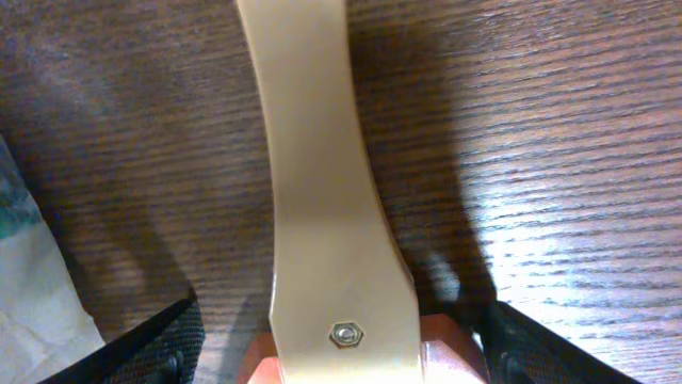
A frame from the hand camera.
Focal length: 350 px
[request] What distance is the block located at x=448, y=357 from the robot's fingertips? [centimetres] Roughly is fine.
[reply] about 3cm
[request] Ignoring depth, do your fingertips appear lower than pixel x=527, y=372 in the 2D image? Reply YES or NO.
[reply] NO
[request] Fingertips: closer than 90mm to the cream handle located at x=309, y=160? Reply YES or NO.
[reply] YES
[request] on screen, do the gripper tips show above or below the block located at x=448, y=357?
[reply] above
